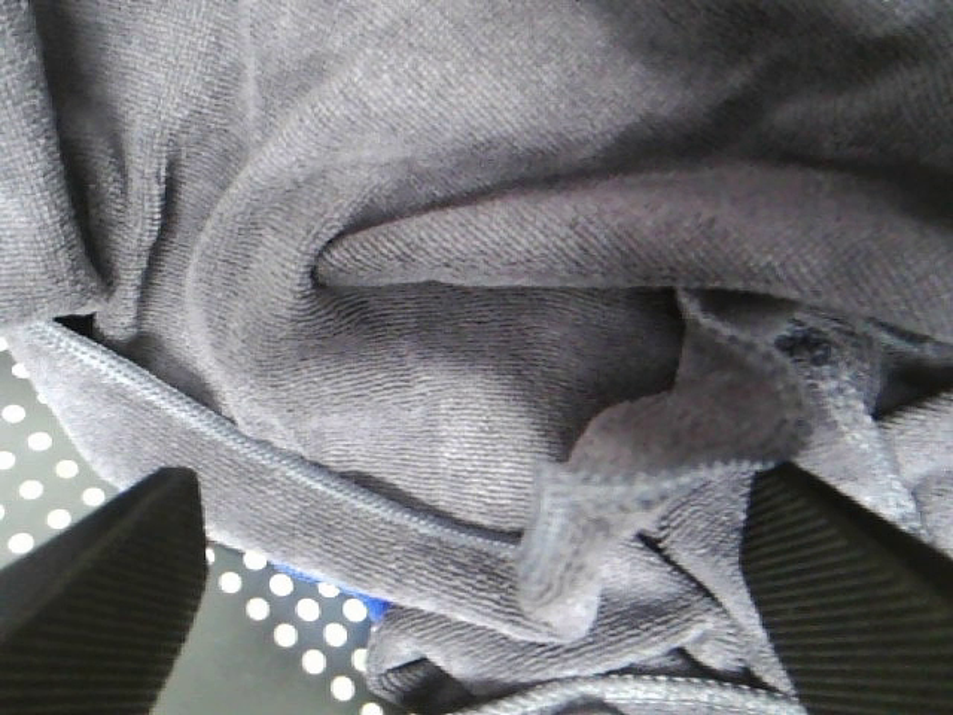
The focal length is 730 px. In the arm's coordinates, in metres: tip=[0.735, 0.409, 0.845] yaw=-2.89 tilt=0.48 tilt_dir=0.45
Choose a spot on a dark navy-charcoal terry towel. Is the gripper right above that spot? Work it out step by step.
Dark navy-charcoal terry towel: pixel (448, 192)
Going straight down, the gripper lands at: (587, 364)
Offset right in the image ≈ -0.029 m
Offset up in the image ≈ 0.039 m
Image right, in the arm's axes = (cos(yaw), sin(yaw)) = (cos(-2.89), sin(-2.89)) = (-0.969, -0.249)
Image up, in the arm's axes = (-sin(yaw), cos(yaw)) = (0.249, -0.969)
Move = offset right × image right + offset up × image up = -0.029 × (-0.969, -0.249) + 0.039 × (0.249, -0.969) = (0.038, -0.031) m
New position = tip + move = (0.735, 0.409) + (0.038, -0.031) = (0.773, 0.378) m
Distance to move = √(0.038² + (-0.031)²) = 0.049 m
Lined up (within 0.02 m)? 0.049 ≥ 0.02, so no
